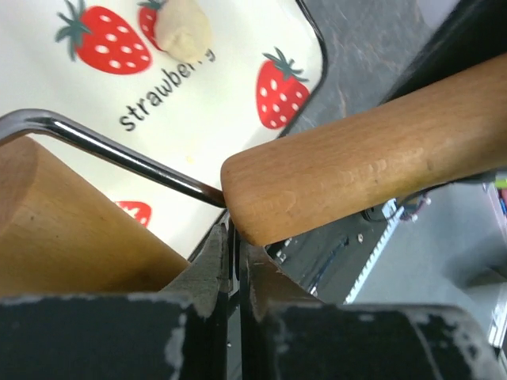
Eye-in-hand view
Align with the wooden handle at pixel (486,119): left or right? Looks like right.
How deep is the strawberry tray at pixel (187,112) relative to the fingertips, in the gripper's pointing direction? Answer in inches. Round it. Looks like 6 inches.
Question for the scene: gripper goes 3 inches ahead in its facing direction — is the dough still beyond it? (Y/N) Y
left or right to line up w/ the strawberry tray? From what I can see, left.
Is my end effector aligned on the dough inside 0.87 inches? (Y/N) N
